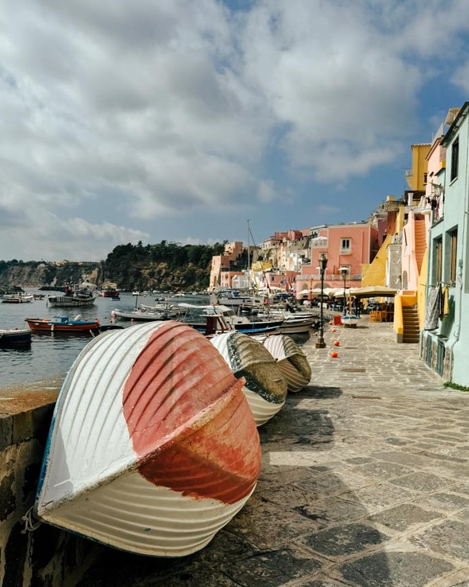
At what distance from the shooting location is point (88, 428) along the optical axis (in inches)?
105

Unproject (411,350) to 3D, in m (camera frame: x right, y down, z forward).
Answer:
(6.59, 2.11, 17.29)

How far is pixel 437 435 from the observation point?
20.2 feet

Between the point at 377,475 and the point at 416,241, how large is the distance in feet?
66.2

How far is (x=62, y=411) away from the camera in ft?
9.02

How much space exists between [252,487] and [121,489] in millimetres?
1230

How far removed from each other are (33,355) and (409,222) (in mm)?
26294

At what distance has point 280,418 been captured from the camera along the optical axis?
23.8ft

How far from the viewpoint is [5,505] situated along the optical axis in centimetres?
237

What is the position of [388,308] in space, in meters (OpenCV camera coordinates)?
(11.26, 1.13, 34.13)

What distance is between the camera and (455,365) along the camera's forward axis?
10245mm

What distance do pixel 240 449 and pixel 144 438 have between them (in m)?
0.78

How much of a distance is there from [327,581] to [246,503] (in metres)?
1.22

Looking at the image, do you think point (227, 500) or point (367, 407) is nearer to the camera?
point (227, 500)

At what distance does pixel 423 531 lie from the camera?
3460mm

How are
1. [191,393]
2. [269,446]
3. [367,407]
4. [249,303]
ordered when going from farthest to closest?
[249,303] → [367,407] → [269,446] → [191,393]

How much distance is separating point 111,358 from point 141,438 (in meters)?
0.74

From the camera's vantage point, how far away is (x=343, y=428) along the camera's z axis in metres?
6.59

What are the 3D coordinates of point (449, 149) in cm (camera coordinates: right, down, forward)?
(542, -360, 1178)

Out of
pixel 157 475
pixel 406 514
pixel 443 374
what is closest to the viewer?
pixel 157 475

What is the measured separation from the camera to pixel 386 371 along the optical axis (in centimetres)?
1279

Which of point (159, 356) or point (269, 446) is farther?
point (269, 446)

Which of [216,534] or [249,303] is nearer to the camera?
[216,534]
